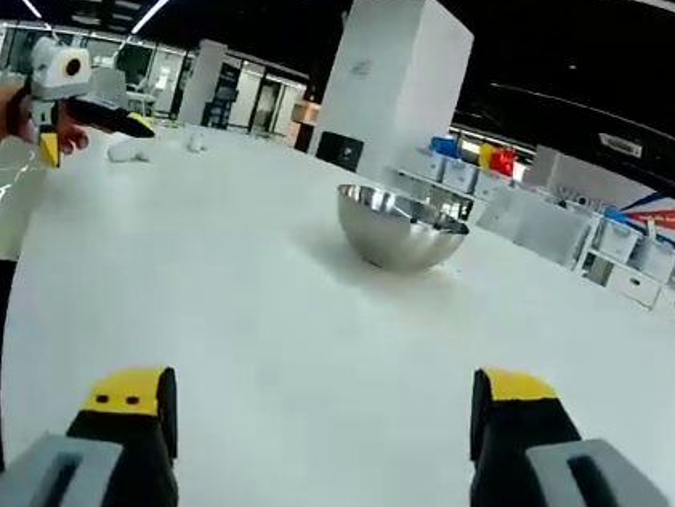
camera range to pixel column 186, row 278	0.306m.
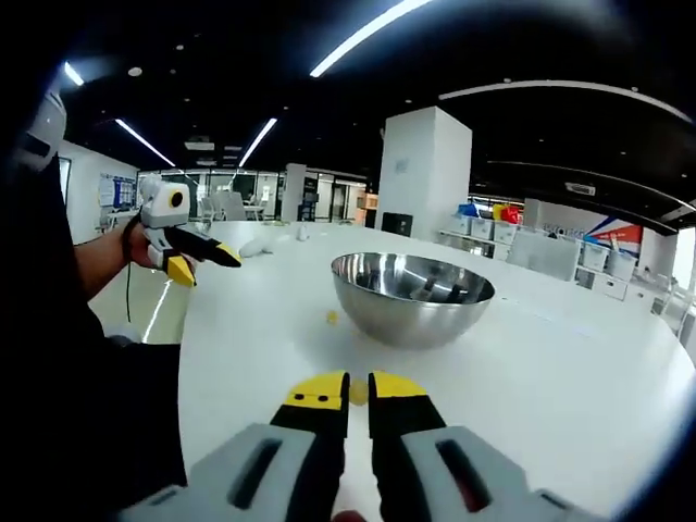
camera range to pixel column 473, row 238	2.478m.
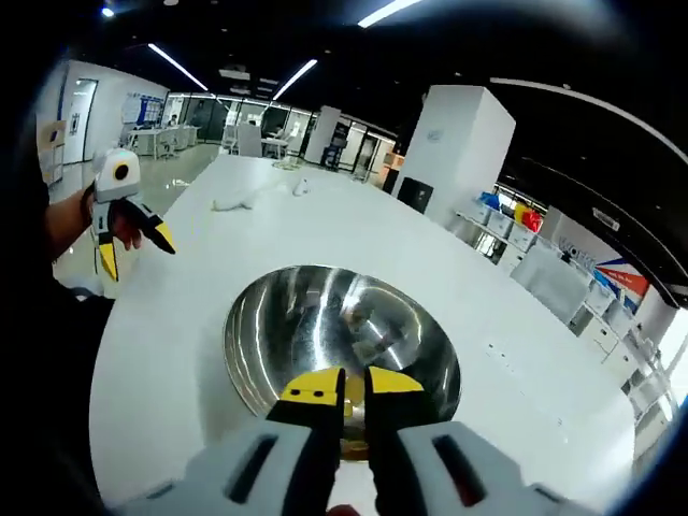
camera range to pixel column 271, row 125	5.700m.
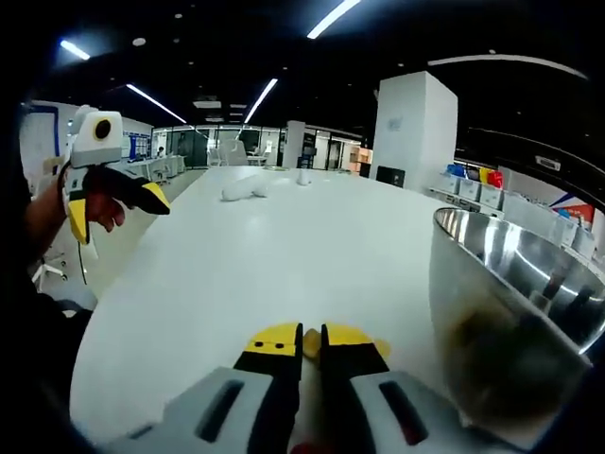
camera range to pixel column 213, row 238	0.239m.
